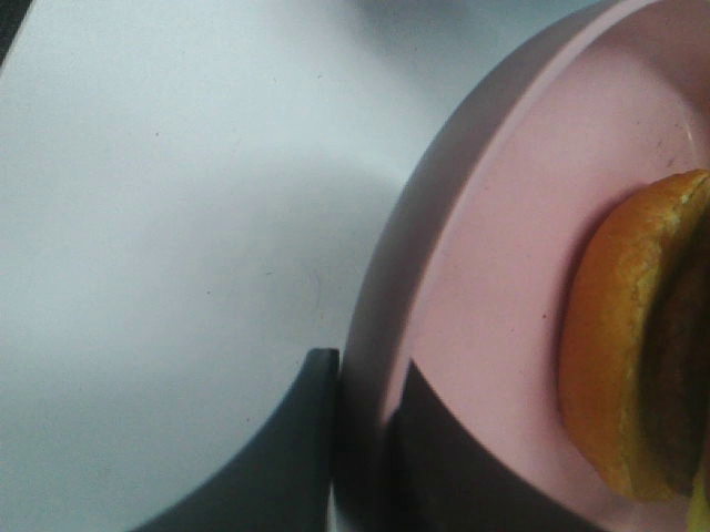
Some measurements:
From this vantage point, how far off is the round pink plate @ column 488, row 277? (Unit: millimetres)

148 mm

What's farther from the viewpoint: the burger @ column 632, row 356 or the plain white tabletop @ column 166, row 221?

The plain white tabletop

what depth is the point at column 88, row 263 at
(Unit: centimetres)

22.7 cm

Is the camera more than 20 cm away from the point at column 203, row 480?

Yes

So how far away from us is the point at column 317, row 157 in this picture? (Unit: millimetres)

289 mm

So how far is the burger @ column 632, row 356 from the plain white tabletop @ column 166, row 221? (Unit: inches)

7.4 in

